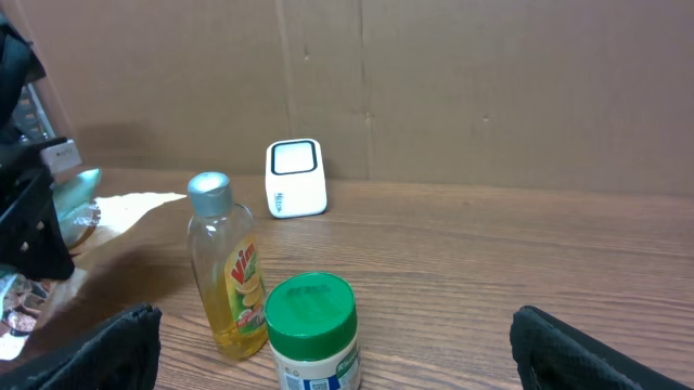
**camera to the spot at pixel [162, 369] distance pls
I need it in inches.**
12.1

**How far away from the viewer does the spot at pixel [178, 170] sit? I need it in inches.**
31.3

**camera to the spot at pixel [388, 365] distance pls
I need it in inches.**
11.6

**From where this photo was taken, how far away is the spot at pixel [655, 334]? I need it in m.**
0.301

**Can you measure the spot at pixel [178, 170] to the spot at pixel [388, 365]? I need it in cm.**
67.9

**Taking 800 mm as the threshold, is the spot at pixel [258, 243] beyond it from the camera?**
no

